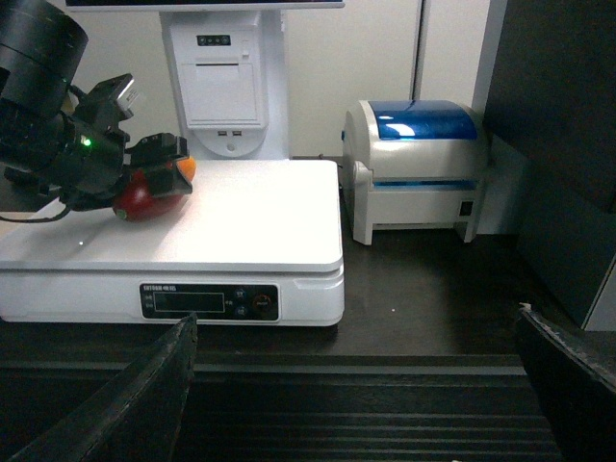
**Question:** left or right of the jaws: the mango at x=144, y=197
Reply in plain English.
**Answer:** The mango at x=144, y=197 is positioned to the gripper's left.

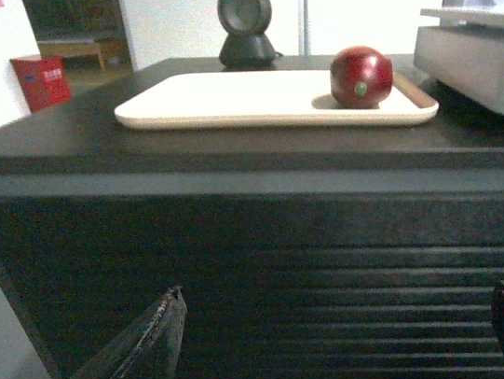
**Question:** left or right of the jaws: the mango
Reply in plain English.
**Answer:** The mango is positioned to the gripper's right.

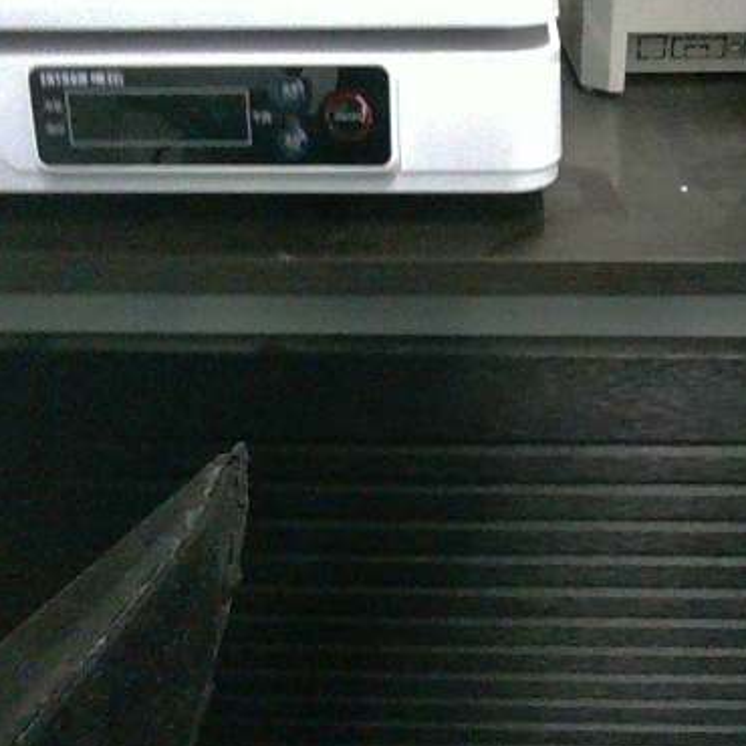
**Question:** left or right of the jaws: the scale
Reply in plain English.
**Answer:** The scale is positioned to the gripper's left.

